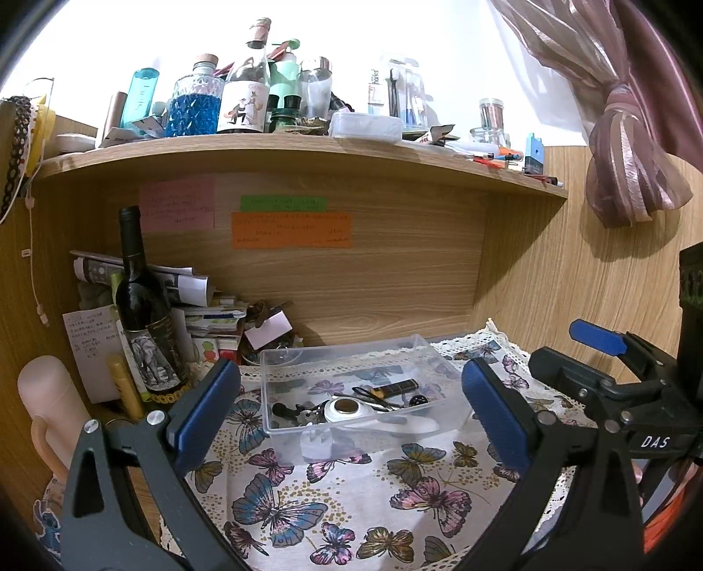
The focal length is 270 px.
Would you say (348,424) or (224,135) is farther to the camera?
(348,424)

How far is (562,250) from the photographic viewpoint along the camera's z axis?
0.36 metres

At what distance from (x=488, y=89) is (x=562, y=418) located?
71.0 cm

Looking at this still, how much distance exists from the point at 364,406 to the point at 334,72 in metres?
0.55

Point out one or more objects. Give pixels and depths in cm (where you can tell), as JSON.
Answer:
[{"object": "clear rectangular plastic box", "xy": [308, 356]}, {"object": "round brown lens", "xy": [351, 406], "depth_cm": 31.6}, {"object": "pale pink cylindrical bottle", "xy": [48, 395]}, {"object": "elephant label", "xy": [153, 360], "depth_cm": 24.3}, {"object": "gold band", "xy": [396, 386]}]

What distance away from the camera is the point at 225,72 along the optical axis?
24.2 centimetres

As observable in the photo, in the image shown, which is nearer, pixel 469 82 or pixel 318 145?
pixel 318 145

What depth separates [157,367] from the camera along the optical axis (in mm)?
247

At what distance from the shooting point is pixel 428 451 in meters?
0.28

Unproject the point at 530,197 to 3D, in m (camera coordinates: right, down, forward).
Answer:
(0.342, -0.164, 0.415)

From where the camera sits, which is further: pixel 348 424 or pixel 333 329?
pixel 333 329

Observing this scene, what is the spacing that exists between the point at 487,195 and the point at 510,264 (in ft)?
0.55

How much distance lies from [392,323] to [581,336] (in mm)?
413

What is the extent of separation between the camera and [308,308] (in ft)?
1.62

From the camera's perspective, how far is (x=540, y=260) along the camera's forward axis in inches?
16.15

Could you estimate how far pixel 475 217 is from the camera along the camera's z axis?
21.23 inches

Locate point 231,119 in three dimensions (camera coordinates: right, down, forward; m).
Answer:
(-0.118, -0.160, 0.209)

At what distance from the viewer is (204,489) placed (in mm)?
196
